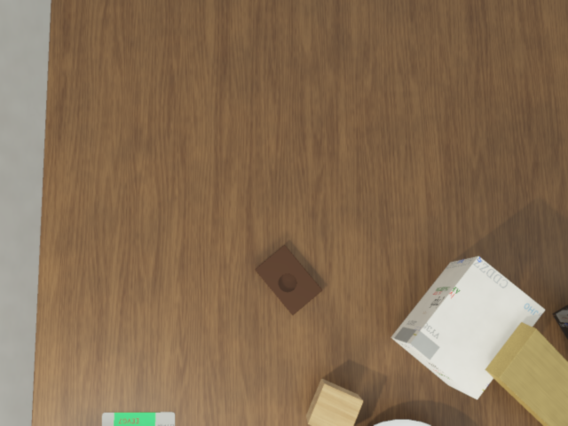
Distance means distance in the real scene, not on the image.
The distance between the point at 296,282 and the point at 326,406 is 0.146 m.
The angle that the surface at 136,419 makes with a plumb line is 90°.
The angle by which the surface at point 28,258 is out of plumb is 0°.
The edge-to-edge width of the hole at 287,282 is 0.022 m.
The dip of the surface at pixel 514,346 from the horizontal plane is 63°.
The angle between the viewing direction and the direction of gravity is 8°.
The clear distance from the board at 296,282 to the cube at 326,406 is 0.082 m.
